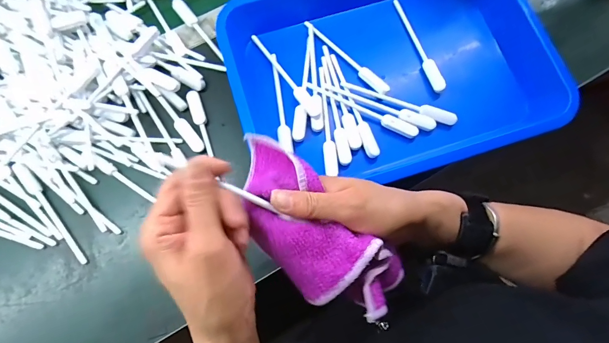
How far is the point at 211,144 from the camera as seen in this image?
1.294ft

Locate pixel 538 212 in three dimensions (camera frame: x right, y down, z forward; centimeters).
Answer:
(23.2, 4.0, 32.4)

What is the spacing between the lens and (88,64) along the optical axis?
1.269ft

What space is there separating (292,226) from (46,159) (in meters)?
0.317

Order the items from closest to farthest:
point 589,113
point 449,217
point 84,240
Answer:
point 449,217, point 84,240, point 589,113

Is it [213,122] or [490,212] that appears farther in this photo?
[213,122]

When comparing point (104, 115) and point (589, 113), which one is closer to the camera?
point (104, 115)

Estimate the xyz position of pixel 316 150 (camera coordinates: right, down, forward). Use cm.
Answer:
(1.4, -2.4, 38.8)

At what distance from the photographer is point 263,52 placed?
1.375 ft

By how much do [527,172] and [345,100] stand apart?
1212 mm

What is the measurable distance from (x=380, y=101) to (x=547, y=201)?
1.196 metres

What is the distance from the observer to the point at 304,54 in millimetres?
418

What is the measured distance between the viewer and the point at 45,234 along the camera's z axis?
1.189 ft

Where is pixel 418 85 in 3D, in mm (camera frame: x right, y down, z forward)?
(148, -111, 424)

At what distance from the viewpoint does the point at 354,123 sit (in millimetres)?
394

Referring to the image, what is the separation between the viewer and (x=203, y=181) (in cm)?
22.2

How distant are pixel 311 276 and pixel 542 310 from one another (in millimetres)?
161

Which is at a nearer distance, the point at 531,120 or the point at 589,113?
the point at 531,120

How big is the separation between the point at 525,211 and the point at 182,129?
1.242 ft

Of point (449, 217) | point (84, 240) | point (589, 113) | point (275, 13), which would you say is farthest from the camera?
point (589, 113)

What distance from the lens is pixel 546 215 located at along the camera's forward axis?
32.2cm

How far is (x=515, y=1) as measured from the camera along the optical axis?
39.1 centimetres

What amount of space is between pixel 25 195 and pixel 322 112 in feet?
1.160
